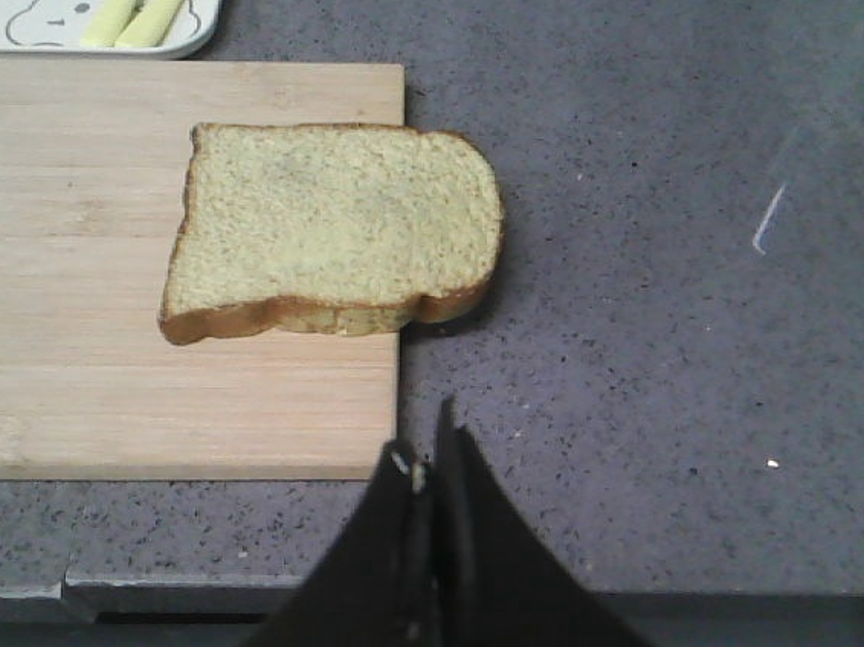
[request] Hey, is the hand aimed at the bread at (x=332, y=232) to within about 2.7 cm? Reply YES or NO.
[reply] NO
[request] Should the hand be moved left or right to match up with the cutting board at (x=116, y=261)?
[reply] left
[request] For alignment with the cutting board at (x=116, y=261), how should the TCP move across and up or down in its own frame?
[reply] left 13.6 cm / down 3.4 cm
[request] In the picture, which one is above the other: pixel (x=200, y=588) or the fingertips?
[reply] the fingertips
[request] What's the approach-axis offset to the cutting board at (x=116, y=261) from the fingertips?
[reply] about 21.5 cm
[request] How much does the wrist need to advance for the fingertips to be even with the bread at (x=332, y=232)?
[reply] about 21.0 cm
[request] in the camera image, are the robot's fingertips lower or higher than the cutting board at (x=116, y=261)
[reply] lower
